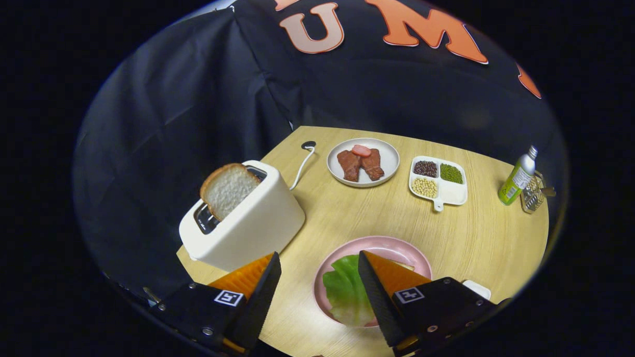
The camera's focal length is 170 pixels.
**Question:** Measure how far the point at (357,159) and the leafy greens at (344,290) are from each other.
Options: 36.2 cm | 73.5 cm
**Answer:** 36.2 cm

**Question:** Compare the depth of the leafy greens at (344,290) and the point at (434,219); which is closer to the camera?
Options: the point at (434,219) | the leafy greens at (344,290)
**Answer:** the leafy greens at (344,290)

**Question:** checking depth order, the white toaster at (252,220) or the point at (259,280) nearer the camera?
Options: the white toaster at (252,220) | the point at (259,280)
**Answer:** the point at (259,280)

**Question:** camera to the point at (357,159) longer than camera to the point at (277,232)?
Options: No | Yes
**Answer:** Yes

